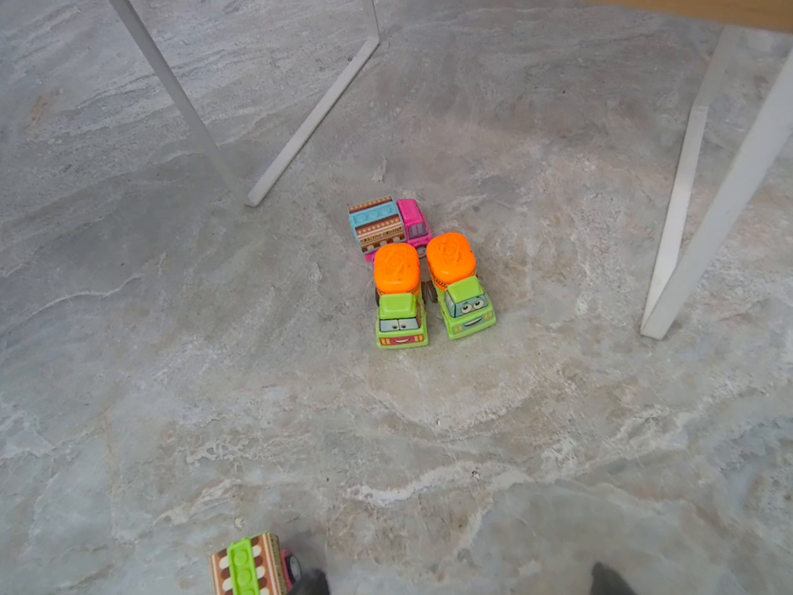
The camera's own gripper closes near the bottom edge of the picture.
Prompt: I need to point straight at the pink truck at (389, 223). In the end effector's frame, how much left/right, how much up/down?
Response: left 3.9 cm, up 3.2 cm

